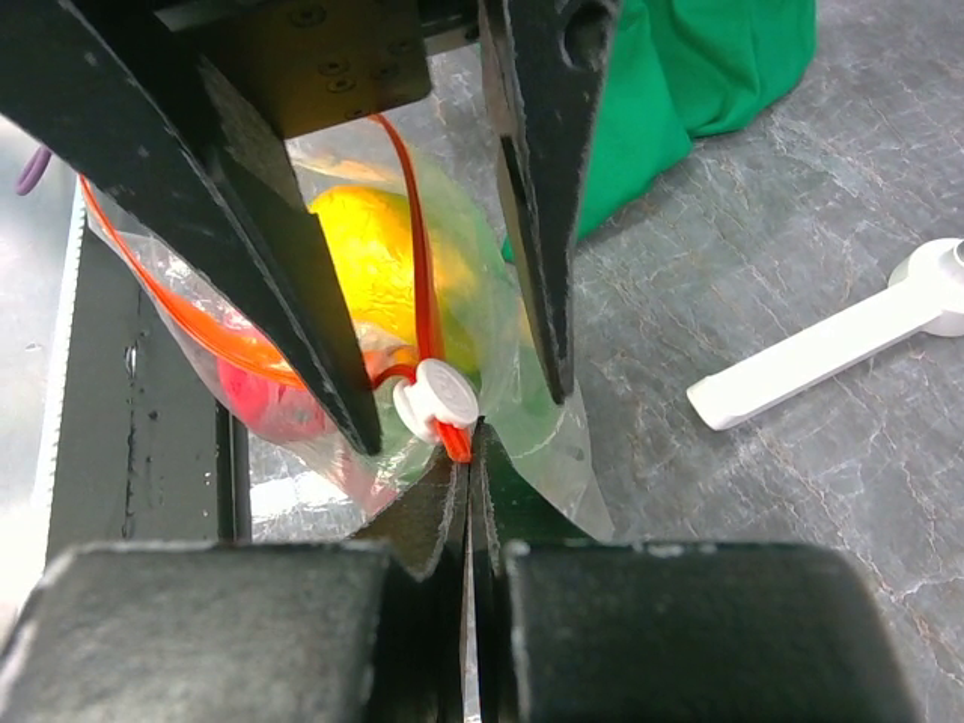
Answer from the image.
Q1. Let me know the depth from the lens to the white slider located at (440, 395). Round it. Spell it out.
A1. Thirteen centimetres

